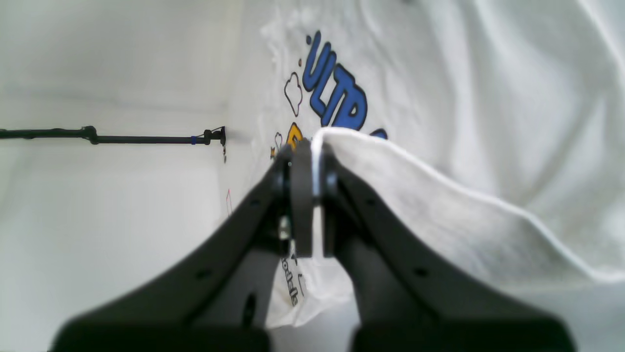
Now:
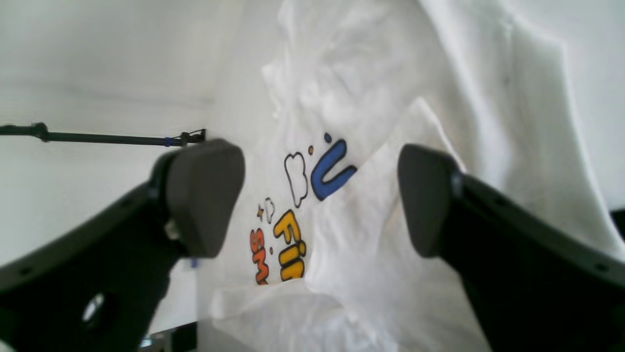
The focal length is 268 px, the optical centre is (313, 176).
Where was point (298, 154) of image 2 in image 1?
[292, 74]
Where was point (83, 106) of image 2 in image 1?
[123, 118]
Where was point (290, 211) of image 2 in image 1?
[293, 124]
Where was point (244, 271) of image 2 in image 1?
hidden
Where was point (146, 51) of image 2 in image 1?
[174, 64]
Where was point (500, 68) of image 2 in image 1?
out of view
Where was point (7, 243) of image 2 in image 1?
[57, 238]
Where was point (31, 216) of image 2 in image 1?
[78, 215]
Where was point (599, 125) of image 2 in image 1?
out of view
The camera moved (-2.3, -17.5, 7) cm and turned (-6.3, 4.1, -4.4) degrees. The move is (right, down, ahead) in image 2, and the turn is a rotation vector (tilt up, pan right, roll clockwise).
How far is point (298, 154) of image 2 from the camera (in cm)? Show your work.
Same point in image 1: (292, 74)
Lens distortion: small
With the camera's turn undone = (292, 74) rotated by (6.3, -4.1, 4.4) degrees = (281, 36)
Parallax in y = 36 - 154 = -118 px
Pixels from centre = 36 - 176 = -140 px
Depth = (focal length * move down - pixels from centre * move ahead) / parallax = (268 * (-17.5) - (-140) * 7) / (-118) = (-4690 - (-980)) / (-118) = -3710 / (-118) = 31.4 cm
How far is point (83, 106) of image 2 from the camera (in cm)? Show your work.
Same point in image 1: (123, 118)
Lens distortion: small
With the camera's turn undone = (123, 118) rotated by (6.3, -4.1, 4.4) degrees = (92, 65)
Parallax in y = 65 - 106 = -41 px
Pixels from centre = 65 - 176 = -111 px
Depth = (focal length * move down - pixels from centre * move ahead) / parallax = (268 * (-17.5) - (-111) * 7) / (-41) = (-4690 - (-777)) / (-41) = -3913 / (-41) = 95.4 cm
